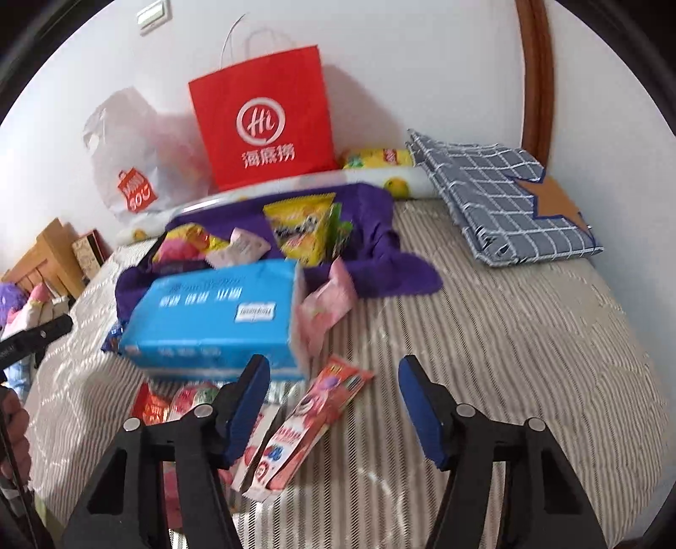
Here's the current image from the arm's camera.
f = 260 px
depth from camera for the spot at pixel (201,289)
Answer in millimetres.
187
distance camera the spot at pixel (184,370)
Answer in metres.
0.176
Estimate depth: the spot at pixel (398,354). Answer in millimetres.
198
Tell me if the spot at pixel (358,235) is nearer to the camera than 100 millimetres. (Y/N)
N
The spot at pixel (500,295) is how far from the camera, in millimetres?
227
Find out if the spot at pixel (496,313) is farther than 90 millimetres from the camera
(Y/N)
Y
